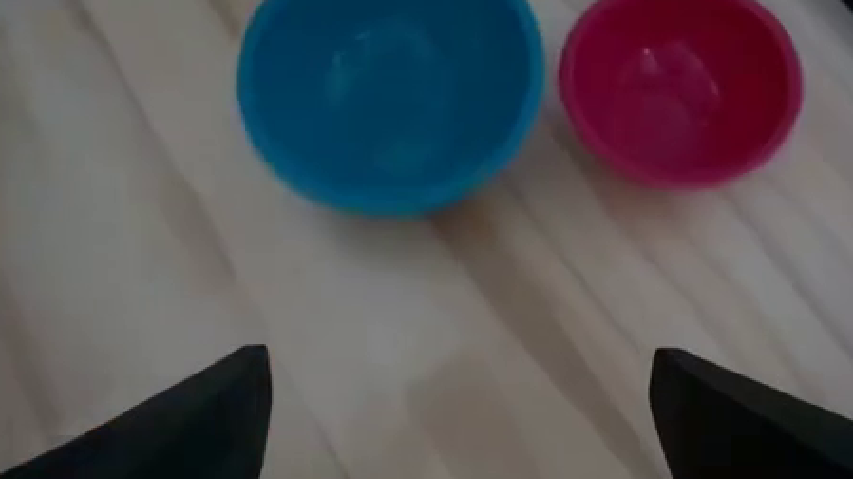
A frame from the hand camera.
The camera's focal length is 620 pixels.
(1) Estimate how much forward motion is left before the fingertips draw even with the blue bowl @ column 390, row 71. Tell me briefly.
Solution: Something like 28.5 cm.
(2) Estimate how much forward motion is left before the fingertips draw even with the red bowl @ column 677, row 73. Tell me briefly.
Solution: Something like 25.7 cm.
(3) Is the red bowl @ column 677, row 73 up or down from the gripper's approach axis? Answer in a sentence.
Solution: In the tool frame, pointing straight at the red bowl @ column 677, row 73 requires the gripper to move up.
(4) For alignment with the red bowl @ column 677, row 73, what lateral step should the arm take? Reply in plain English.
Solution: Roughly 13.9 cm to the right for the red bowl @ column 677, row 73.
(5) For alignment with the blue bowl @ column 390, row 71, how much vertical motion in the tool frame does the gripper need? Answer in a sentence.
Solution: That's 3.4 cm up, gripper frame.
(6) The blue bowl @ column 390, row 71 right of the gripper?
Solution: No
